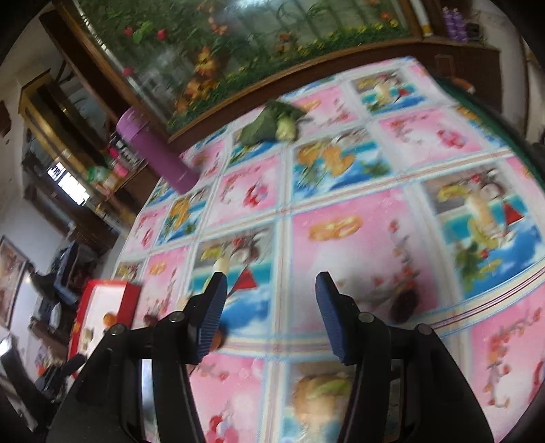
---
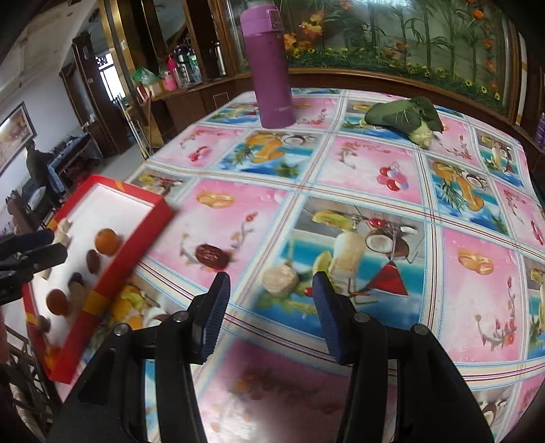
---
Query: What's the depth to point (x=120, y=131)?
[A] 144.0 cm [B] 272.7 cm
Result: [B] 272.7 cm
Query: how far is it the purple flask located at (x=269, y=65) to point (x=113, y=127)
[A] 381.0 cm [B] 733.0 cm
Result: [A] 381.0 cm
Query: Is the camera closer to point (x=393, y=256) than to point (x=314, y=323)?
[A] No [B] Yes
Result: [A] No
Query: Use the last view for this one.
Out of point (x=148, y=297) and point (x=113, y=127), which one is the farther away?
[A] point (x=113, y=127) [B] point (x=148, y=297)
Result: [A] point (x=113, y=127)
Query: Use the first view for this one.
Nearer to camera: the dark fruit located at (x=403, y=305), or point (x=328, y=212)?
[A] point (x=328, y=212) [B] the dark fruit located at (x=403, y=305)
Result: [B] the dark fruit located at (x=403, y=305)
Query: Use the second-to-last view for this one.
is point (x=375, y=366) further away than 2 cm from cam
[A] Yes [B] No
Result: [A] Yes
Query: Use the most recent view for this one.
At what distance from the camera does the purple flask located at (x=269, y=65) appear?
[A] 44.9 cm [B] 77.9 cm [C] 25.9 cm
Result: [C] 25.9 cm
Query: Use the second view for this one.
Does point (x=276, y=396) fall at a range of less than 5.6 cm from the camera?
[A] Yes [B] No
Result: [B] No
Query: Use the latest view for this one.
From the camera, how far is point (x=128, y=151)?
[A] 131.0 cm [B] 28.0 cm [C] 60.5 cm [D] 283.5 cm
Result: [D] 283.5 cm
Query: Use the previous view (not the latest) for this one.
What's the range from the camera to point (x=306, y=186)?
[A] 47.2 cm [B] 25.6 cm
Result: [B] 25.6 cm
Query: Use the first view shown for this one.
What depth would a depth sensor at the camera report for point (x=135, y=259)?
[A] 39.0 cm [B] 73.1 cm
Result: [A] 39.0 cm
